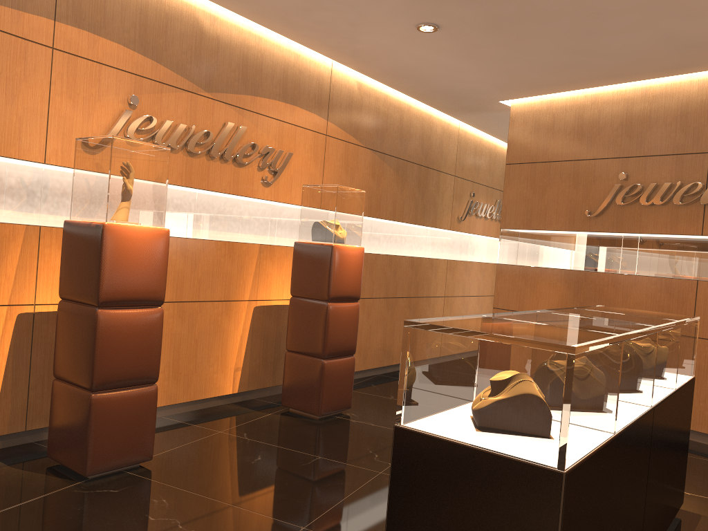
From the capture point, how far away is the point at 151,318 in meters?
3.76

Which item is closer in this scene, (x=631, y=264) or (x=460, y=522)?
(x=460, y=522)

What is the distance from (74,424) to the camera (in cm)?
358

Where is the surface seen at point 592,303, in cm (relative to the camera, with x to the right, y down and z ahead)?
(243, 38, 623)

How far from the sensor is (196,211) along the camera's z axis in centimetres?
498

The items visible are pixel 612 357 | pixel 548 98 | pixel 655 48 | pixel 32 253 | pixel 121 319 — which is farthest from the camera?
pixel 548 98

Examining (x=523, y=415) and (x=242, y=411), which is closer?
(x=523, y=415)

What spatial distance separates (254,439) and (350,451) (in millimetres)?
722

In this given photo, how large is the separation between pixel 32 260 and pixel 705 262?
5445mm

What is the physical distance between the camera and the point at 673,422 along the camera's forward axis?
10.7 feet

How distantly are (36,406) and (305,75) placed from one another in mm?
3681

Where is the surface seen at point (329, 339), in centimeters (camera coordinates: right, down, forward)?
(-21, 62, 518)

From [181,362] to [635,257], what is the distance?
4.33m

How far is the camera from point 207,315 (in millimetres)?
5151

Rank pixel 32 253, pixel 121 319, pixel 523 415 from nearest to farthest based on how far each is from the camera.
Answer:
1. pixel 523 415
2. pixel 121 319
3. pixel 32 253

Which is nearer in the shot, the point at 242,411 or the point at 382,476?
the point at 382,476

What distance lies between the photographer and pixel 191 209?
4934 millimetres

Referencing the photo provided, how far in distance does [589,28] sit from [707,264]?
2.38 meters

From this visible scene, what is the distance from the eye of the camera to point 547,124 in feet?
22.0

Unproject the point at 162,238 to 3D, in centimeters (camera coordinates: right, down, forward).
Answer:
(-118, -16, 378)

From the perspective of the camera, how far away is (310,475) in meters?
3.92

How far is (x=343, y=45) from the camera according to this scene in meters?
5.59

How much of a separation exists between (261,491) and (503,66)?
4343 millimetres
